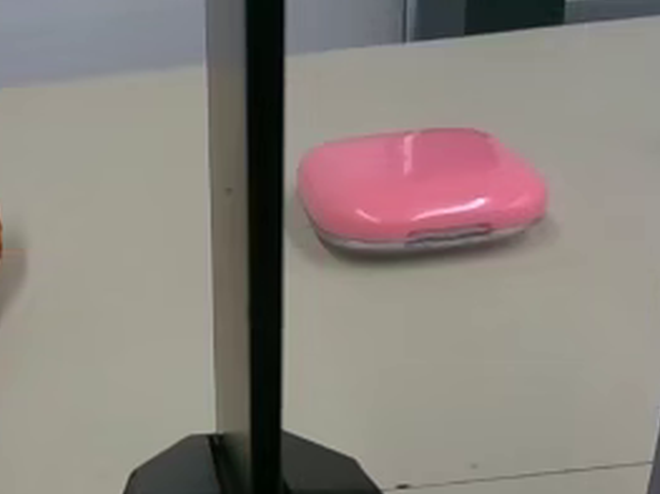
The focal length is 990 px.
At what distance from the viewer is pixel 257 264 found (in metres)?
0.068

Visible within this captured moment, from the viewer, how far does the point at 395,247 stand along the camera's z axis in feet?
1.098

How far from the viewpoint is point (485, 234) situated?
1.108 feet

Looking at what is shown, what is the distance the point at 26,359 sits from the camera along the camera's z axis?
28.7 centimetres

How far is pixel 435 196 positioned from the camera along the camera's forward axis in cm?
34.1

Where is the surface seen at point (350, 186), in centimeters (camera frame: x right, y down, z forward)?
(0.6, -2.0, 35.2)

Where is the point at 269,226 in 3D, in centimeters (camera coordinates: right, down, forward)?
(-0.4, -0.1, 6.7)

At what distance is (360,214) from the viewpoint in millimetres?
336

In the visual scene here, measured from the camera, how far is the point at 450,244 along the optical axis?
1.108 ft

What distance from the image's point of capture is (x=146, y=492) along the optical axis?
75 mm

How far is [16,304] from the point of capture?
1.047 ft
